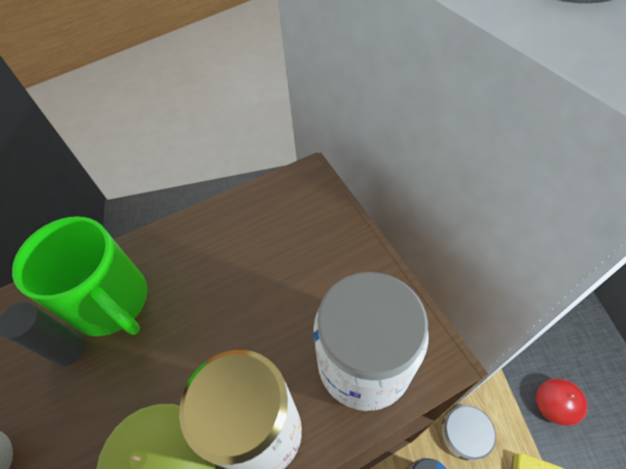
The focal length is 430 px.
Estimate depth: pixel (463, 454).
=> About 70.6 cm
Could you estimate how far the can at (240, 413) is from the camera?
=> About 25.4 cm
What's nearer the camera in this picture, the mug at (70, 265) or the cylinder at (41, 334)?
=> The cylinder
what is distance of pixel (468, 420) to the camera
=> About 73.2 cm
